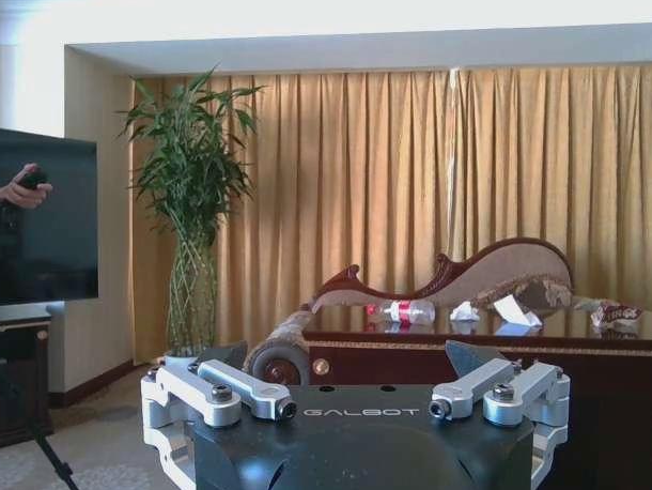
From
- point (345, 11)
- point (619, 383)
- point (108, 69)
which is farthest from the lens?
point (108, 69)

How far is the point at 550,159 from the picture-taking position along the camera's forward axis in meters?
3.171

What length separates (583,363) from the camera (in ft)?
3.511

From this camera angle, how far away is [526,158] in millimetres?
3192

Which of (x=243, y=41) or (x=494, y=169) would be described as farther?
(x=494, y=169)

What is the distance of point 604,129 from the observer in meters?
3.136

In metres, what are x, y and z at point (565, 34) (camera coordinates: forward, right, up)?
(2.482, 1.415, 1.239)

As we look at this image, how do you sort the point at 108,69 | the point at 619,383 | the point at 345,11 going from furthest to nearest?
1. the point at 108,69
2. the point at 345,11
3. the point at 619,383

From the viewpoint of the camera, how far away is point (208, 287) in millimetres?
2695

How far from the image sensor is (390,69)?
3.233 m

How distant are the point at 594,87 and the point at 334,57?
1990 millimetres

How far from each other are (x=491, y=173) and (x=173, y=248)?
255.2cm

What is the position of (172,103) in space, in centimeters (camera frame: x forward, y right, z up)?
(270.0, -98.1, 90.6)

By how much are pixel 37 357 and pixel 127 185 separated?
60.16 inches

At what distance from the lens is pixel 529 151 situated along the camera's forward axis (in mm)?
3185

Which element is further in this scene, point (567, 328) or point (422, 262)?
point (422, 262)

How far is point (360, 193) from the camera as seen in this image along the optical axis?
3.261 m

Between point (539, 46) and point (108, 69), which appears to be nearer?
point (539, 46)

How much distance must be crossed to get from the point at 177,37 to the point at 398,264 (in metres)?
2.131

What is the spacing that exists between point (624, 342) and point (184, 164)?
230.4 centimetres

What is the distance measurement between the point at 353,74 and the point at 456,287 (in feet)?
5.943

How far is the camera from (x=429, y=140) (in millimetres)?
3204

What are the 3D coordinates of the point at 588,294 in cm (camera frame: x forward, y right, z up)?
(310.1, 195.0, -37.0)
